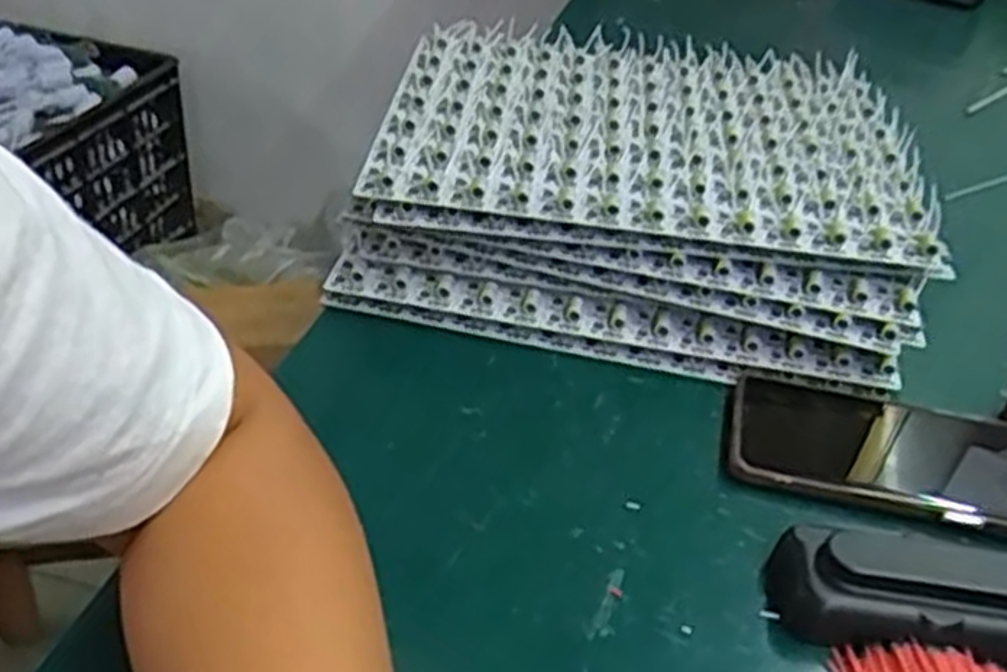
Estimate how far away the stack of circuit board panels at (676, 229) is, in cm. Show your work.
Edges: (352, 194), (953, 261)
Real size: about 36.2 cm
Size in the image = sqrt((953 - 352)^2 + (261 - 194)^2) = 605 px
Focal length: about 1040 px
Depth = focal length * real size / size in the image = 1040 * 36.2 / 605 = 62.2 cm
